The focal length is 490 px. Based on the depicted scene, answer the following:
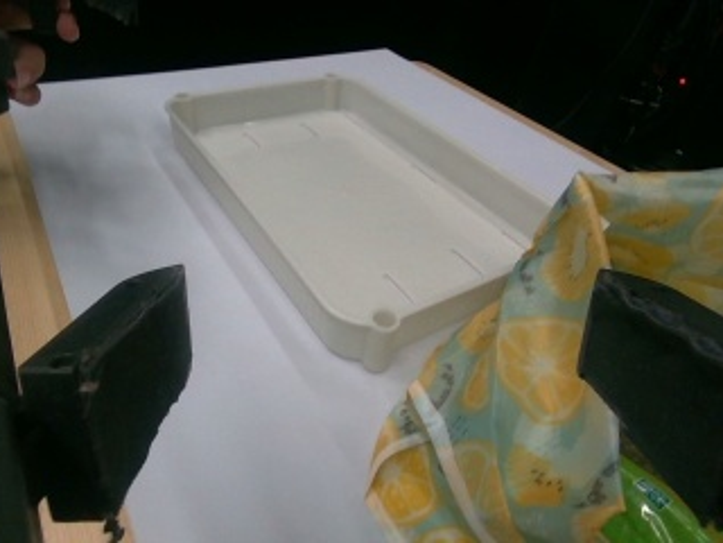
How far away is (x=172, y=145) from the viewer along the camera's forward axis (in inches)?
17.43

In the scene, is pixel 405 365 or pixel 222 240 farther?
pixel 222 240

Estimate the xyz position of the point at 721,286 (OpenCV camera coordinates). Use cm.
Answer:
(19.6, 0.8, 27.7)

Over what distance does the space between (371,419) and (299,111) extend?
36.1 cm

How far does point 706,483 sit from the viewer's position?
0.07 m

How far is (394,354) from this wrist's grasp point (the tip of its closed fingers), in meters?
0.18

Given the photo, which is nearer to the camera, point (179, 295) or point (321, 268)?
point (179, 295)

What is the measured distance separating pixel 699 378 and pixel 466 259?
0.30 m

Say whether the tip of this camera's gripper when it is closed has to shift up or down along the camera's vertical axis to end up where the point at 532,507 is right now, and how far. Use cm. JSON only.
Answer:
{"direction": "down", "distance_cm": 7.3}

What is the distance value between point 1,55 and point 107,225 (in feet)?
0.48

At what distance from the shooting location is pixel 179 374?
86 millimetres

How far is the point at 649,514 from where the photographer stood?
0.21m

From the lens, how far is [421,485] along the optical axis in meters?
0.23

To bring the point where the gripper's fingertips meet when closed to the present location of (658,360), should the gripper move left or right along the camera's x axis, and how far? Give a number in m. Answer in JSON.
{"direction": "right", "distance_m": 0.040}

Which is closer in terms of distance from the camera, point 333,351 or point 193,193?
point 333,351

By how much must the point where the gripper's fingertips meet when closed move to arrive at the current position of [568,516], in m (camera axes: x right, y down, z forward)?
(0.062, 0.071, 0.045)

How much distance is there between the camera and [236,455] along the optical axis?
0.23 m

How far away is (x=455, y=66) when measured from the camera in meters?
1.67

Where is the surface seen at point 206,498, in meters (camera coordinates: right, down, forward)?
(-0.070, 0.102, 0.216)

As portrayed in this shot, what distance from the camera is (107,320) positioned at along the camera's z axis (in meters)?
0.07

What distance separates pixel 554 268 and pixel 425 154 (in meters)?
0.25

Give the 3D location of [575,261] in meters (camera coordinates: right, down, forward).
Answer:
(0.095, -0.005, 0.225)

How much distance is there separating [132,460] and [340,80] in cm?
50.8

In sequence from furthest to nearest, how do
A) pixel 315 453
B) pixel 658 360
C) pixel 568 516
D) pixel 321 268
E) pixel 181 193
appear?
pixel 181 193
pixel 321 268
pixel 315 453
pixel 568 516
pixel 658 360

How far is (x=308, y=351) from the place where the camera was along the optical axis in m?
0.29

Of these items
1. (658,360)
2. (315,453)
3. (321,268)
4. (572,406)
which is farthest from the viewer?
(321,268)
